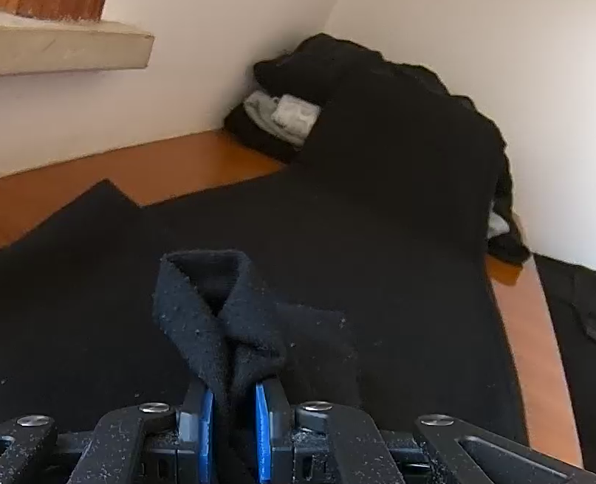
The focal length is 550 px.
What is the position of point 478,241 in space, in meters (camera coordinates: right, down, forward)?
(0.186, -0.001, 0.548)

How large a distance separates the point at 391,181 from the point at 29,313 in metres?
0.425

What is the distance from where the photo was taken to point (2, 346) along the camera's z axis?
199 mm

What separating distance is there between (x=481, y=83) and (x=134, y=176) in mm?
604

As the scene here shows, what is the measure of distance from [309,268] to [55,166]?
203 millimetres

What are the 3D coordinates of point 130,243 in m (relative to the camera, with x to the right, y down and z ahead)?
(-0.095, 0.001, 0.304)

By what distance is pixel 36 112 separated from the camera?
1.123 ft

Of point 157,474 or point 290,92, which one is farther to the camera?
point 290,92

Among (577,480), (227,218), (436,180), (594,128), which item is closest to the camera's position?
(577,480)

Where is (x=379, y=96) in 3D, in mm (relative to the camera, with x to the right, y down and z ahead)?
(94, -165, 611)

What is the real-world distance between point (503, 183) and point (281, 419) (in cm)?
57.7

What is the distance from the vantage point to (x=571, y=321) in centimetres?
76.5

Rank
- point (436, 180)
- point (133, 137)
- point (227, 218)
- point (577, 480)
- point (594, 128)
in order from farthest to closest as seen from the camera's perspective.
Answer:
1. point (594, 128)
2. point (436, 180)
3. point (133, 137)
4. point (227, 218)
5. point (577, 480)

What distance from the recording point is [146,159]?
0.469 m

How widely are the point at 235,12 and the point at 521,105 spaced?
1.603 ft

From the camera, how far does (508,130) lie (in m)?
0.821

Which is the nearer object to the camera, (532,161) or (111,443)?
(111,443)

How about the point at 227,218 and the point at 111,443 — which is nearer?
the point at 111,443

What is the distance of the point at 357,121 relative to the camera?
60.2 cm

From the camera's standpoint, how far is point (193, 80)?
0.539 meters

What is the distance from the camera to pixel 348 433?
0.089 m

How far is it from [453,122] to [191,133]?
0.966ft

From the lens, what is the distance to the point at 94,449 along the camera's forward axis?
8.0cm
